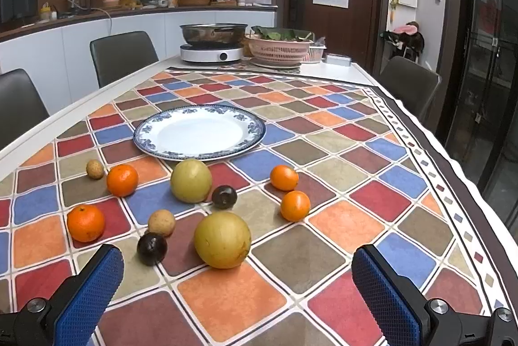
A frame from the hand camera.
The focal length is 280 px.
Prompt: To tow the dark plum toward the nearer side edge of the picture, do you pull it left?
Response: yes

Prompt: Reading the photo left to right like a line of English text, do you come to the dark plum before or after the photo's centre?
Response: before

